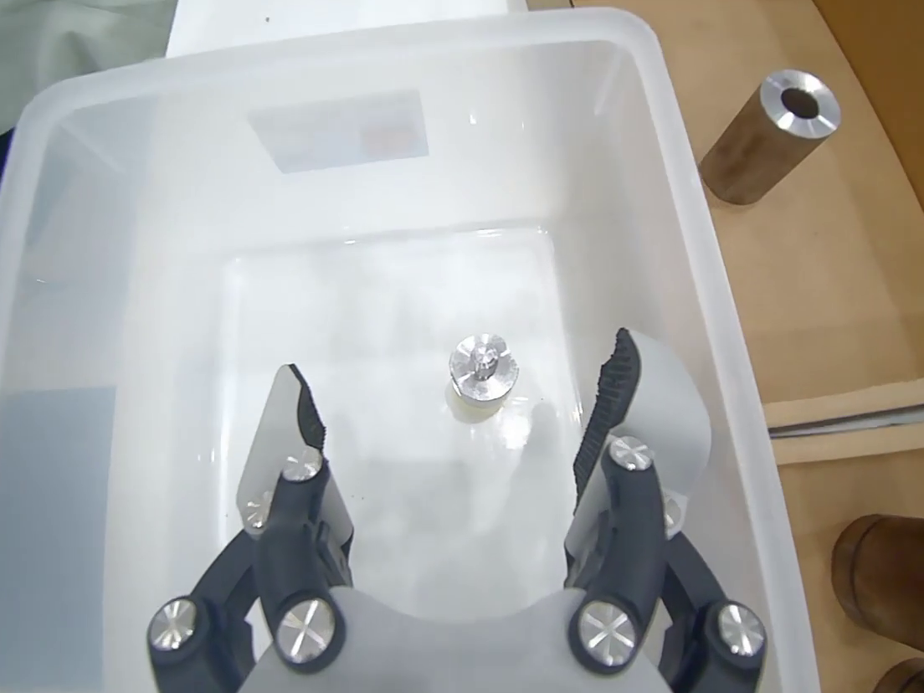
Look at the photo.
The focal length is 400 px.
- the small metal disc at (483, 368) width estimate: 0.9 inches
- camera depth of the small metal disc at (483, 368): 5.4 inches
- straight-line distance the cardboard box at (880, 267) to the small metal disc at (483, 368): 8.9 inches
